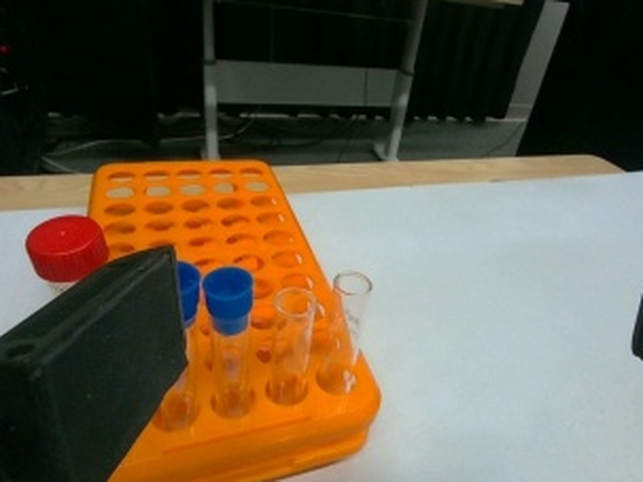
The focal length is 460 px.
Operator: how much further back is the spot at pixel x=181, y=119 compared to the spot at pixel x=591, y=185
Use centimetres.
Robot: That's about 154.2 cm.
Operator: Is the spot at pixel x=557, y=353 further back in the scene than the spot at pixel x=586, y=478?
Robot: Yes
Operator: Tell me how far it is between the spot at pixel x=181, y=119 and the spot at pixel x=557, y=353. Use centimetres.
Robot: Just about 203.2 cm.
